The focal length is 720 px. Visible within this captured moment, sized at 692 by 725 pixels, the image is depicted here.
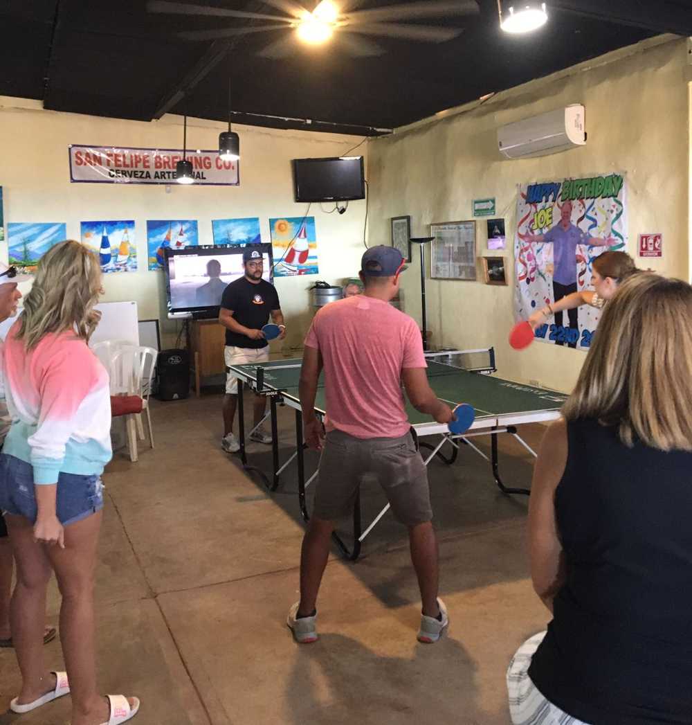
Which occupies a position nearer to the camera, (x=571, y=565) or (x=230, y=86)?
(x=571, y=565)

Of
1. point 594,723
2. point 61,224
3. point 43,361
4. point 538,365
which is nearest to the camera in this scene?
point 594,723

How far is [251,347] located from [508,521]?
8.54ft

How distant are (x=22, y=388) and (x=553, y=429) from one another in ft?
5.10

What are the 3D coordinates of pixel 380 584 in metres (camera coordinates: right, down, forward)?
(0.17, 1.07, 3.48)

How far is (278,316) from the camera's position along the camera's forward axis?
597 centimetres

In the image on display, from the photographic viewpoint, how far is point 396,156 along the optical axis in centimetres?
874

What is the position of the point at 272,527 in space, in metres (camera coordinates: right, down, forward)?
(-0.43, 0.97, 4.24)

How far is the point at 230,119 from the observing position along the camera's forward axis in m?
8.17

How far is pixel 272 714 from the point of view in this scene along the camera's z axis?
252 cm

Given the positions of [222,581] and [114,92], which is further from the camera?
[114,92]

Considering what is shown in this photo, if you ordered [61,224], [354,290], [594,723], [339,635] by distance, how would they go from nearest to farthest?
[594,723] < [339,635] < [354,290] < [61,224]

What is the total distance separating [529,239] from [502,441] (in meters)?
1.91

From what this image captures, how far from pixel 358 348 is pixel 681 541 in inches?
68.0

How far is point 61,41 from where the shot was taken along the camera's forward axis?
5.57 m

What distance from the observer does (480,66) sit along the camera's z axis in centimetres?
602

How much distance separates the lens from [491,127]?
7008mm

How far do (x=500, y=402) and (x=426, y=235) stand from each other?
15.2 ft

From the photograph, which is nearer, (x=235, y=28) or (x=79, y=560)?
(x=79, y=560)

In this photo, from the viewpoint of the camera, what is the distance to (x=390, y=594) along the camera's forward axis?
338 cm

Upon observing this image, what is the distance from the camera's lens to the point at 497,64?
19.4ft

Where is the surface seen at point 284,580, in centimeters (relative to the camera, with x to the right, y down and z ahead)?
(-30, 107, 355)

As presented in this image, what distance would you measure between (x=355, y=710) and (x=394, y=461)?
89 cm
